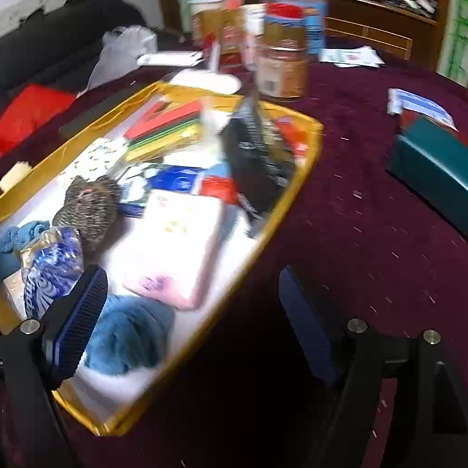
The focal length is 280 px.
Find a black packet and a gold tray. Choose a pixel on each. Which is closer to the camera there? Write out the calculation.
Black packet: pixel (259, 156), depth ≈ 21.8 cm
Gold tray: pixel (56, 162), depth ≈ 28.0 cm
Comparison: 21.8 < 28.0
Closer: black packet
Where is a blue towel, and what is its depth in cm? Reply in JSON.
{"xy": [130, 336], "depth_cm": 14.3}
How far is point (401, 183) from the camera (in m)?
0.25
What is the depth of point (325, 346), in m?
0.07
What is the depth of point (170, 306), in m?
0.18
